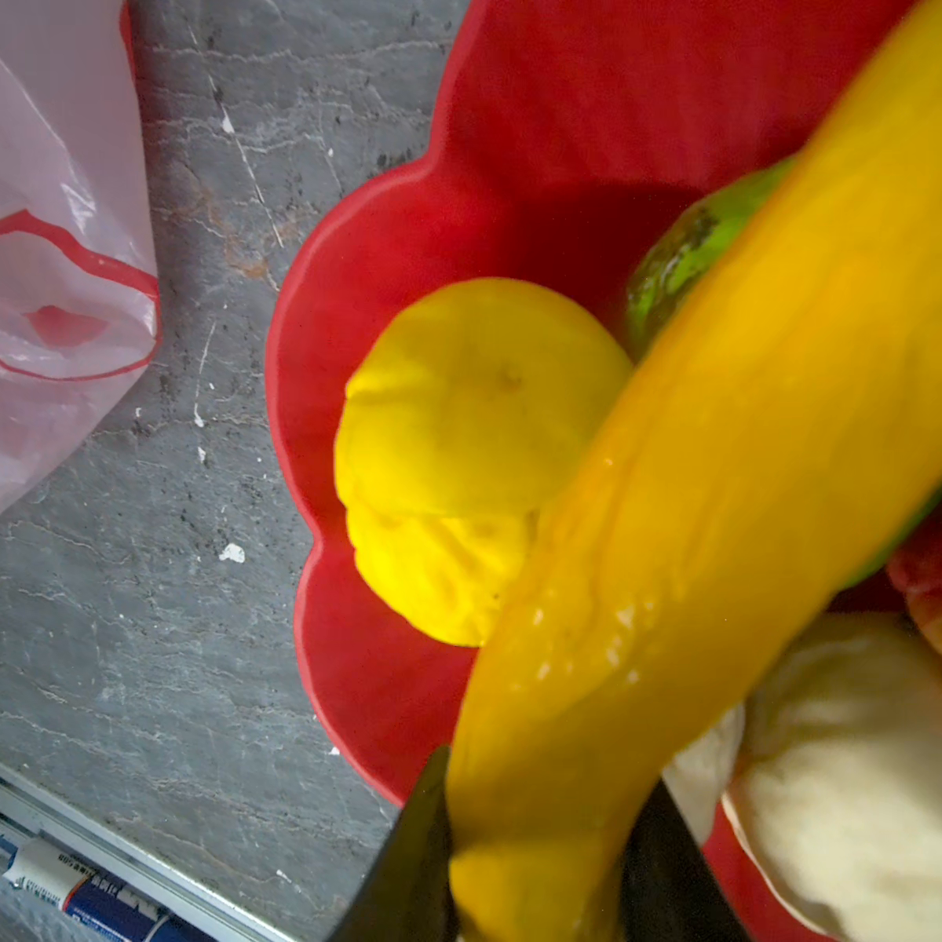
aligned with the red dish seen at (313, 342) within 1.4 in? (Y/N) Answer: N.
Along the approach axis only, how far from the fingertips to the red dish seen at (313, 342)? Answer: 2.4 in ahead.
